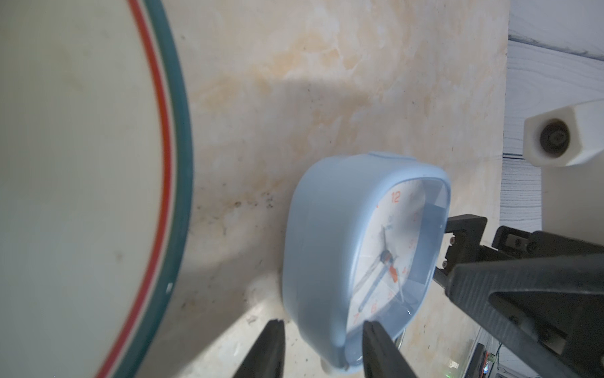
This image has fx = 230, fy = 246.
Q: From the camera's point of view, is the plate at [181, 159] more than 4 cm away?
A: yes
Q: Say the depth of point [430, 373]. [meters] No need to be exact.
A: Roughly 0.25 m.
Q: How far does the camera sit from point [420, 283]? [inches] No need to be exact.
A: Roughly 6 in.
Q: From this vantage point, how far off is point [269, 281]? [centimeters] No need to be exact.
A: Estimated at 10 cm.
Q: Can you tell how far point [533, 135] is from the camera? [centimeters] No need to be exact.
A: About 13 cm from the camera.
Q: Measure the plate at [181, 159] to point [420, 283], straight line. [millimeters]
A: ~149 mm
